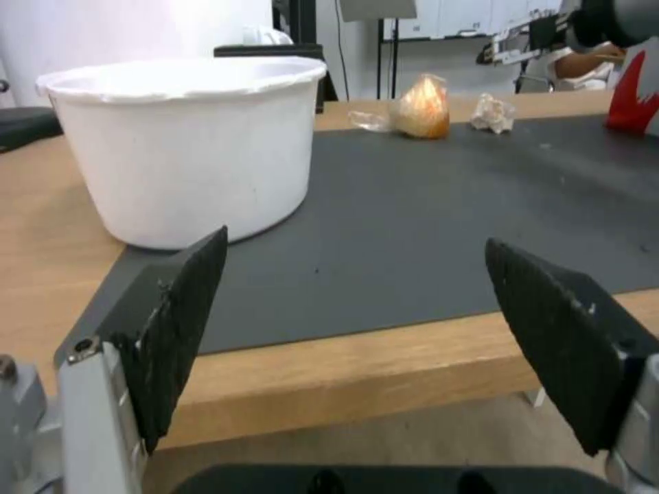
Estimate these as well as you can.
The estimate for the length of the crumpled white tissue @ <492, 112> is six centimetres.
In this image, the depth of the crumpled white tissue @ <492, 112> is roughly fifty-one centimetres.
